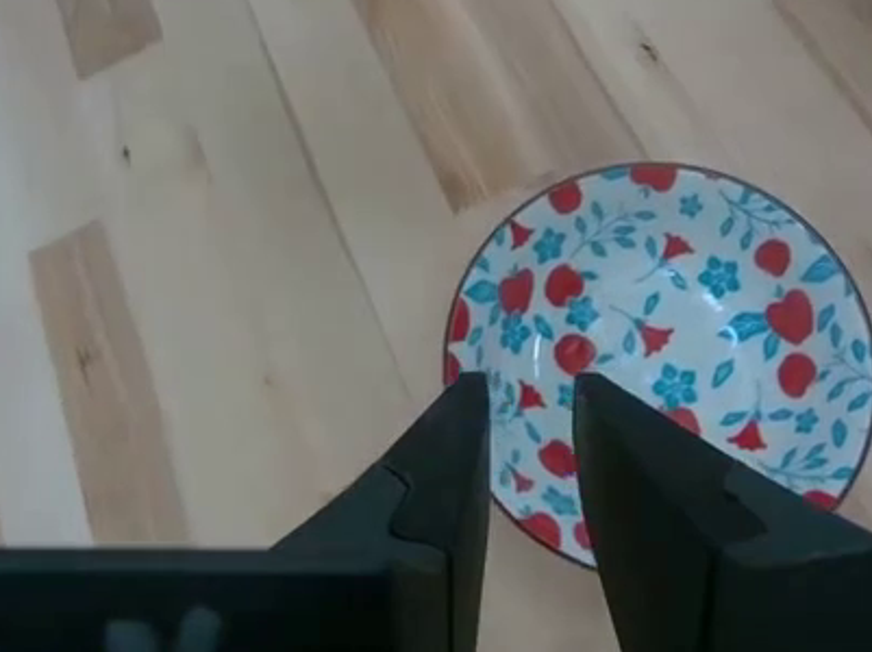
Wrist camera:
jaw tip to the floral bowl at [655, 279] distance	14.8 centimetres
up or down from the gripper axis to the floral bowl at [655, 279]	down
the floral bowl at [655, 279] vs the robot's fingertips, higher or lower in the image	higher
